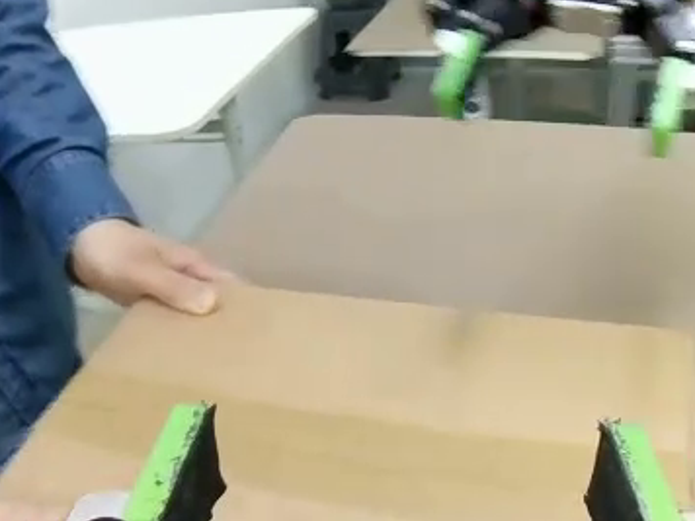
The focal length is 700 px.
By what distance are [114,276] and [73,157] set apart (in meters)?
0.11

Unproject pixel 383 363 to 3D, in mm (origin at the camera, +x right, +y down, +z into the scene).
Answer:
(20, 59, 397)

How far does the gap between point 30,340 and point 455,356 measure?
0.41 m

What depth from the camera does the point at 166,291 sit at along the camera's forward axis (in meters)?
0.46

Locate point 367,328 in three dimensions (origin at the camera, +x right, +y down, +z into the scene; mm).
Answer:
(12, 41, 420)

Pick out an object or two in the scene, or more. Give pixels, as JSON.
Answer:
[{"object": "box", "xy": [410, 440]}]

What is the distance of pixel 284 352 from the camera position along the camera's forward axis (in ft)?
1.37

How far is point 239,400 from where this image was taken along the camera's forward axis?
390 millimetres

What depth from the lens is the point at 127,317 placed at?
1.547 ft

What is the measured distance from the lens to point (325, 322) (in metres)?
0.43

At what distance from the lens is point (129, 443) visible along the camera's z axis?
0.38 meters

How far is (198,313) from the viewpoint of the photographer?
0.46 m

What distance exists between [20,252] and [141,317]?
0.20 meters

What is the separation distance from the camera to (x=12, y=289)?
22.76 inches
